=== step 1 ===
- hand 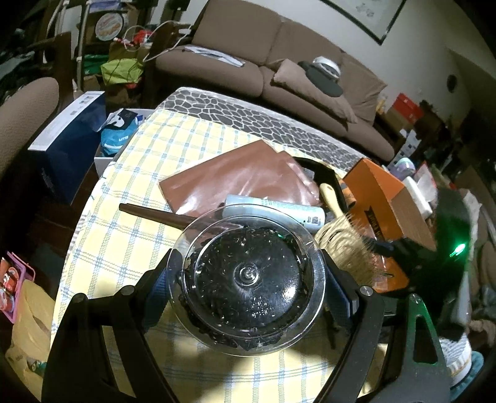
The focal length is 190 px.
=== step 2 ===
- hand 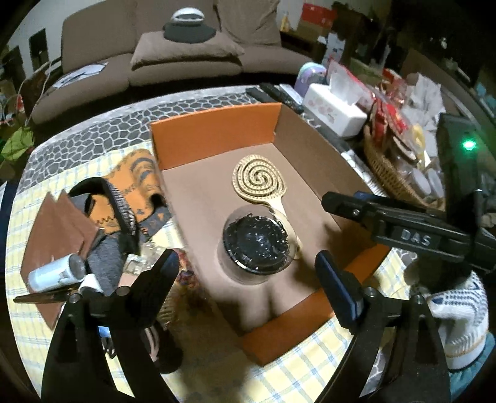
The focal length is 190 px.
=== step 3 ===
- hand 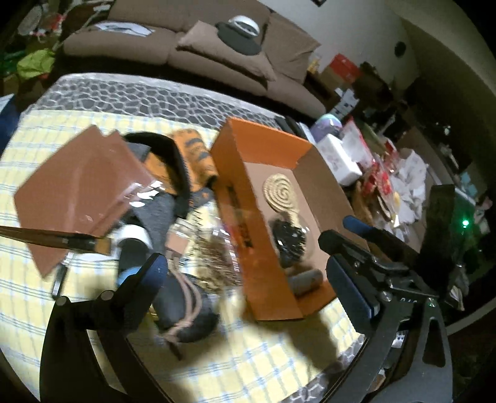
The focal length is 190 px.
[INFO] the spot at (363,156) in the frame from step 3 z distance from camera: 541 mm.
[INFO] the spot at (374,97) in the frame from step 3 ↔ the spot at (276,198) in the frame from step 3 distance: 2420 mm.
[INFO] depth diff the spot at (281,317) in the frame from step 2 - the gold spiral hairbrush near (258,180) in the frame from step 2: -110 mm.
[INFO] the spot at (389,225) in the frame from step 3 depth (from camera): 495 mm.
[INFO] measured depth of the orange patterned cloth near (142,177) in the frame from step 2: 246 mm.
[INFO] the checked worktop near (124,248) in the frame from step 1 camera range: 167 mm.
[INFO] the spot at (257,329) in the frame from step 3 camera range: 220 mm.
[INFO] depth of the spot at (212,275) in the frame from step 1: 90 mm.
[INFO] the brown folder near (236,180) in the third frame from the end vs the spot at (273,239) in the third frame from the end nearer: The spot at (273,239) in the third frame from the end.
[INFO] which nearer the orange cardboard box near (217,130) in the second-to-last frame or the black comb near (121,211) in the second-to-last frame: The black comb.
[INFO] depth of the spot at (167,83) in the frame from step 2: 763 mm.
